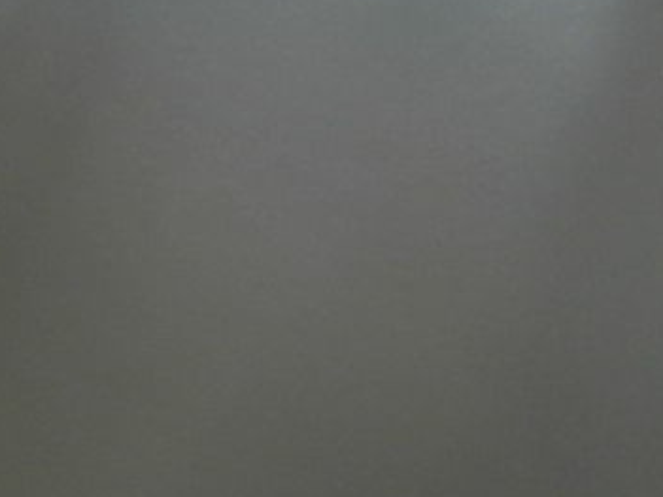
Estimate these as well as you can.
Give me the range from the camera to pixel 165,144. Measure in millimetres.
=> 332
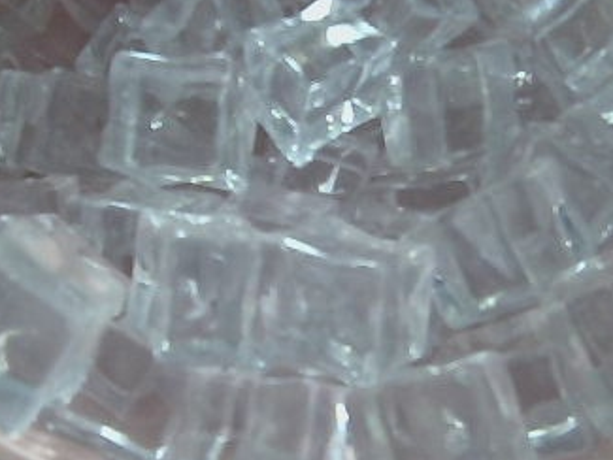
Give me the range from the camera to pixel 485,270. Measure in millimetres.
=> 153
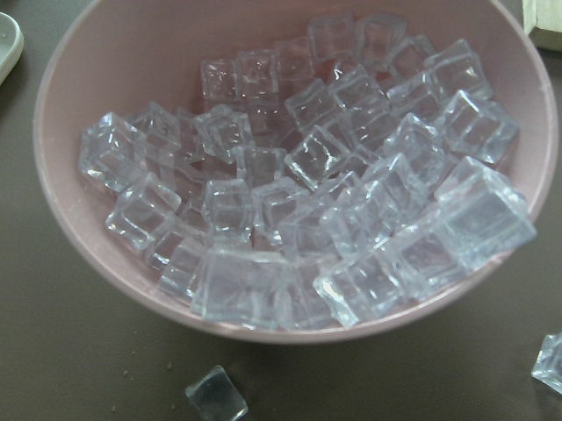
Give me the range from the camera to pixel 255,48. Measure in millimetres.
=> 237
